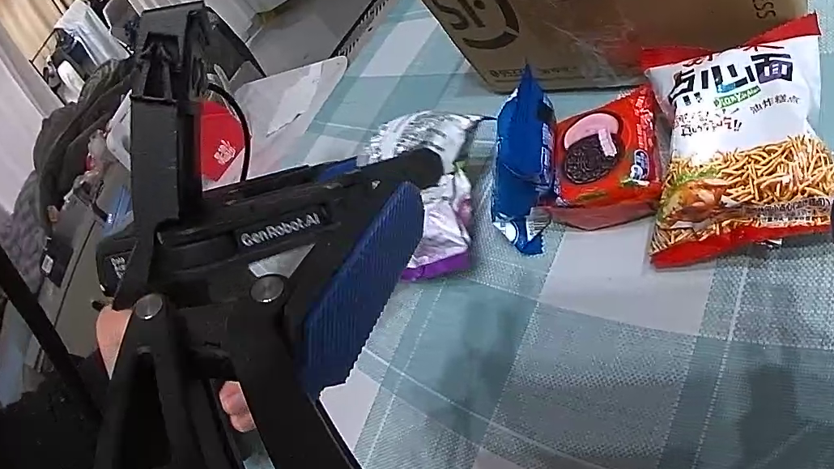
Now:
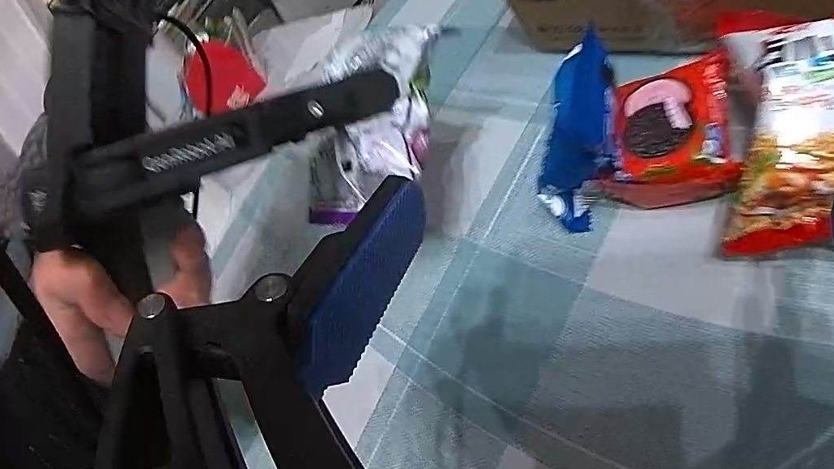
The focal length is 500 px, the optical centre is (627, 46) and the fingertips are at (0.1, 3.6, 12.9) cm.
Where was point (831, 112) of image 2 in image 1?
[736, 133]
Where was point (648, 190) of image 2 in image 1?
[584, 213]
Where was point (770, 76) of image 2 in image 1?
[681, 105]
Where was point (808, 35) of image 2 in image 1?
[715, 64]
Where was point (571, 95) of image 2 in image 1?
[510, 133]
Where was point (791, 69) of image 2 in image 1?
[699, 97]
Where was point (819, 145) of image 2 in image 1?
[725, 163]
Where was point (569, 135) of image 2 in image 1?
[510, 168]
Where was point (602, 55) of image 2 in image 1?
[540, 95]
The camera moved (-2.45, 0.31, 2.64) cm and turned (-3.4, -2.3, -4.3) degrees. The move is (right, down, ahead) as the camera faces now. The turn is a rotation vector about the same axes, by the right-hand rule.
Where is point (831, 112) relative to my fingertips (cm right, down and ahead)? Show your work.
Match in image 1: (736, 133)
Lens distortion: too large to triangulate
Estimated depth ≈ 16.6 cm
Right of the camera ≈ 7.3 cm
Down from the camera ≈ 2.4 cm
Offset = (right, down, depth) − fingertips = (7.3, 2.4, 16.6) − (0.1, 3.6, 12.9) = (7.2, -1.2, 3.7) cm
Would the fingertips close on that exact spot? no
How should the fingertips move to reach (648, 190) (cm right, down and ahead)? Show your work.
Match in image 1: (584, 213)
Lens distortion: small
Without the rotation = (584, 213) rotated by (3.4, 2.3, 4.3) degrees = (594, 177)
Parallax in x = 594 − 648 = -54 px
Pixels from centre = 594 − 627 = -33 px
Depth = (focal length × move right − pixels from centre × move ahead) ÷ parallax = (500 × (-2.45) − (-33) × 2.64) ÷ (-54) = (-1225 − (-87.12)) ÷ (-54) = -1137.88 ÷ (-54) = 21.1 cm
Right of the camera ≈ 0.9 cm
Down from the camera ≈ 6.3 cm
Offset = (right, down, depth) − fingertips = (0.9, 6.3, 21.1) − (0.1, 3.6, 12.9) = (0.8, 2.7, 8.2) cm
Would the fingertips close on that exact spot? no
